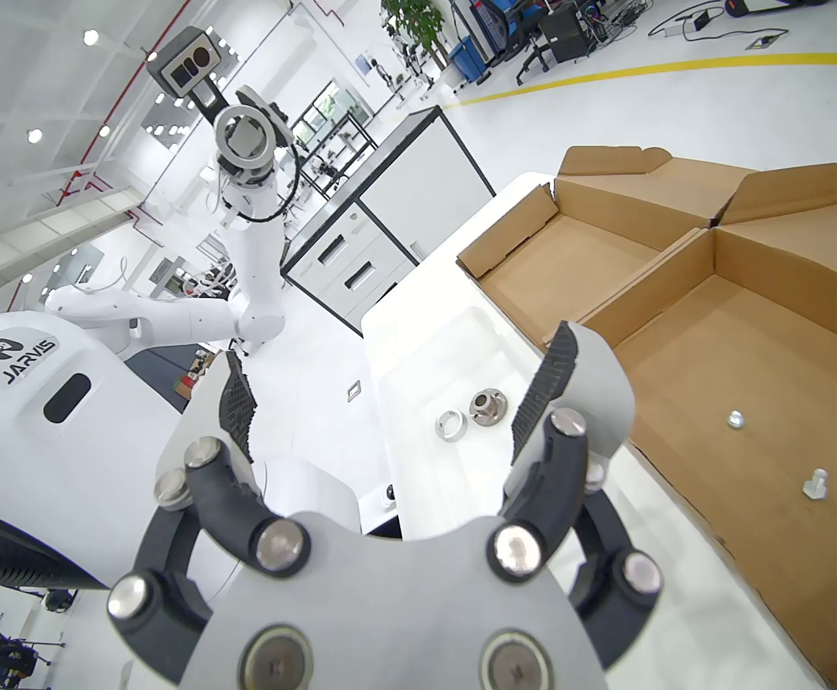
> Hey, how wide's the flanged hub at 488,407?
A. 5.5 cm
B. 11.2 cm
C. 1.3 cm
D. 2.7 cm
A
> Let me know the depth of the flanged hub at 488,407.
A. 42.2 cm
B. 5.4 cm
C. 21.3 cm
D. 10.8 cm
A
